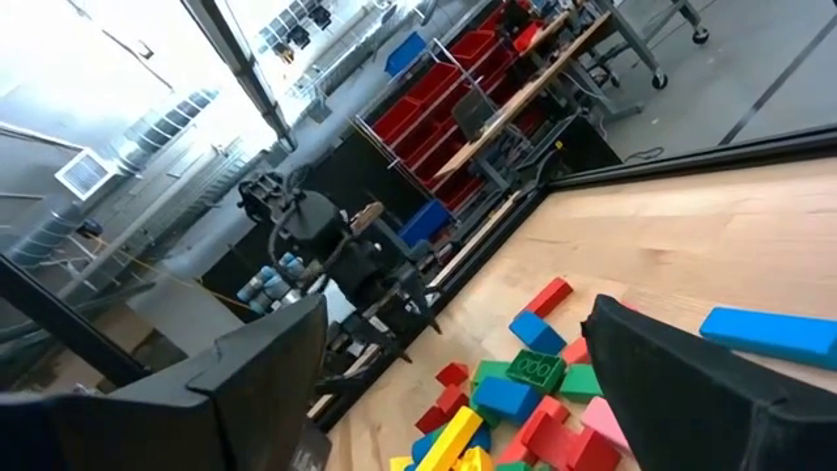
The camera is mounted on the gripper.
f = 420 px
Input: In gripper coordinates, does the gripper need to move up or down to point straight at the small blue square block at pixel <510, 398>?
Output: down
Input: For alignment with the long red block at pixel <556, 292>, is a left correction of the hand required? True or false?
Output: false
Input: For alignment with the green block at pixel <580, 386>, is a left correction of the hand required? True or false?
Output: false
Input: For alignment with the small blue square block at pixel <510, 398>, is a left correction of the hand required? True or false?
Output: false
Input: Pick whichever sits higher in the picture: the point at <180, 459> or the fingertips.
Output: the fingertips
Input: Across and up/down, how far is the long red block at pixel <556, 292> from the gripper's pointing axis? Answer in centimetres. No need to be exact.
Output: 14 to the right / 17 down
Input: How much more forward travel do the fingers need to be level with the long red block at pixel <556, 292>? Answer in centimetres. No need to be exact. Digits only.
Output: 34
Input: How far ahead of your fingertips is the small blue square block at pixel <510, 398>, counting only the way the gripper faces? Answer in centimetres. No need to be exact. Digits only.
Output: 20
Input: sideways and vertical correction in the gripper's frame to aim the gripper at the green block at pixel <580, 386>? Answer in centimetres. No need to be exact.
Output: 12 to the right / 18 down
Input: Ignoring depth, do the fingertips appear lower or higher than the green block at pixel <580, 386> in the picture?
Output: higher
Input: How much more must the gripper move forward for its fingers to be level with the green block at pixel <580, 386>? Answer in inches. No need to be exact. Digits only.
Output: 7
